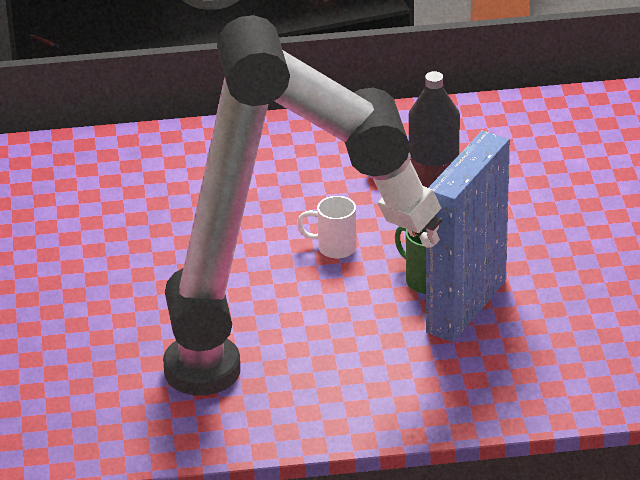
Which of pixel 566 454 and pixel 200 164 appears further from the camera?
pixel 566 454

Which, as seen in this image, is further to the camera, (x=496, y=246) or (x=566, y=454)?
(x=566, y=454)

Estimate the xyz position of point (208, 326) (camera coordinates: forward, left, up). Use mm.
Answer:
(4233, 179, -139)

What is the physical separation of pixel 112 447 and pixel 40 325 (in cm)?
34.0

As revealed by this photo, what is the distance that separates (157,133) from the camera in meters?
4.899

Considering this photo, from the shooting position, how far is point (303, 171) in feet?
15.729

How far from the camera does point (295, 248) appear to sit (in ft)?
15.139

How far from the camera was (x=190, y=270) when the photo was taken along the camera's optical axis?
13.779 ft

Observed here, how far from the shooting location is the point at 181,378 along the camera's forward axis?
4295mm

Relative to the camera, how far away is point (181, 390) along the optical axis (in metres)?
4.310

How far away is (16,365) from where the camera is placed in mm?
4381

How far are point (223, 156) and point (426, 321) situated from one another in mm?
543

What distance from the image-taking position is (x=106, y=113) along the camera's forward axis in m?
4.978

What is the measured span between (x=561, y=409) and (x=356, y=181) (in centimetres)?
70.8

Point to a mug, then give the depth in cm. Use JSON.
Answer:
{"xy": [333, 226], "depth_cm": 454.8}

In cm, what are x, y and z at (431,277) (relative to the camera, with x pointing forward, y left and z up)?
(434.4, -18.3, -6.2)

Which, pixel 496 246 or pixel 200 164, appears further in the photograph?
pixel 200 164

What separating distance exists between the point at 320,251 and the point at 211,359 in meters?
0.393
